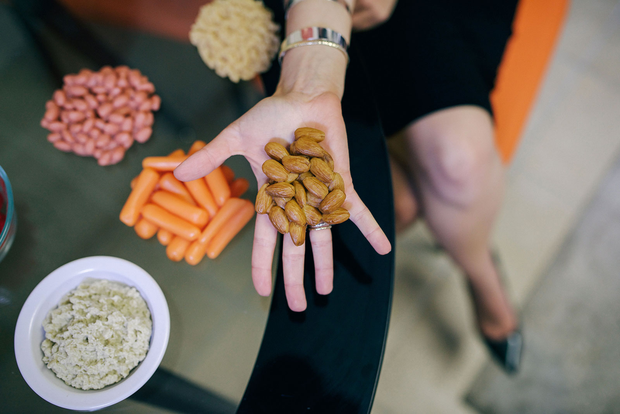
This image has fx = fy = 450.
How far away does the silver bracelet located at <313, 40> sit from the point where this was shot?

41.9 centimeters.

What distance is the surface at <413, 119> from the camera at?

53.1 centimeters.

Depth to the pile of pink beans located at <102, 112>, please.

42.9 centimeters.

